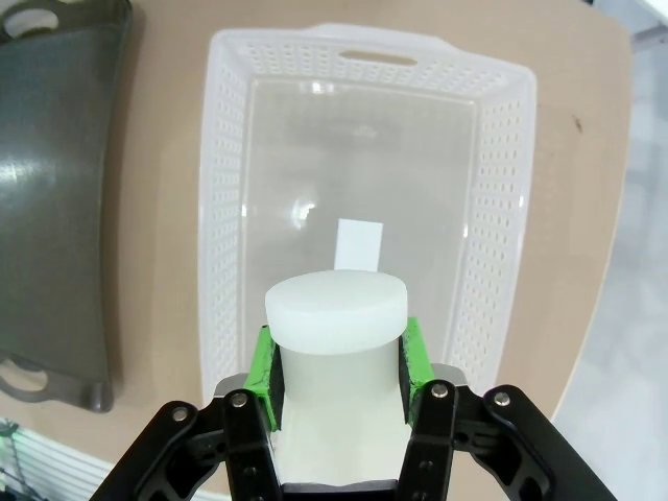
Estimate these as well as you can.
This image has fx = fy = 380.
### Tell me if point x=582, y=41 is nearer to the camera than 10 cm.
no

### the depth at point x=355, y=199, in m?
I'd say 0.295 m.

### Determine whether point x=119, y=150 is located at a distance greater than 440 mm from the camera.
no

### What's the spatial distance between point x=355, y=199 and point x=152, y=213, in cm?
Looks like 16.9 cm.

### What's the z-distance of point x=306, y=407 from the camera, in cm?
Point x=306, y=407 sits about 12.6 cm away.

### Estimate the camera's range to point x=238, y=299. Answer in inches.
I'd estimate 12.1 in.

